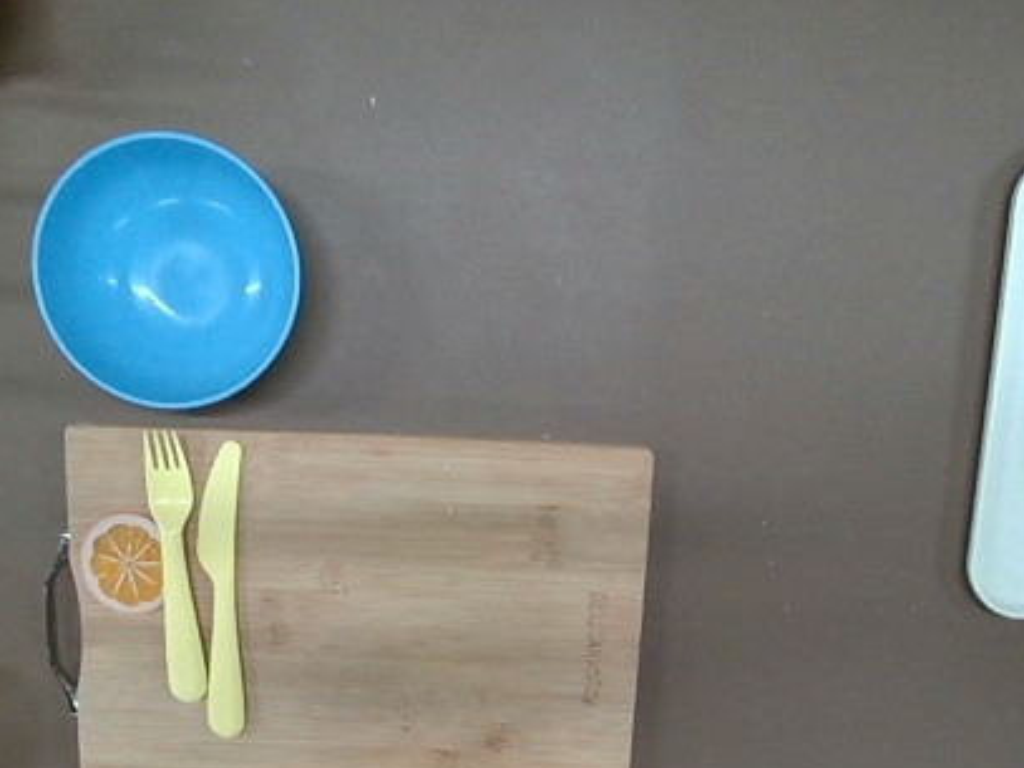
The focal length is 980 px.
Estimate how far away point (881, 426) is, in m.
0.550
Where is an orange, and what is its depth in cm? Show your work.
Position in the image: (122, 565)
Endpoints: (122, 514), (122, 610)
Size in the image = 610 - 514 = 96 px
True size: about 5.5 cm
Distance = focal length * true size / size in the image = 980 * 5.5 / 96 = 56.1 cm
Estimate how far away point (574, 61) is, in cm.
51.4
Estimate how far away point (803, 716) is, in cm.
58.4
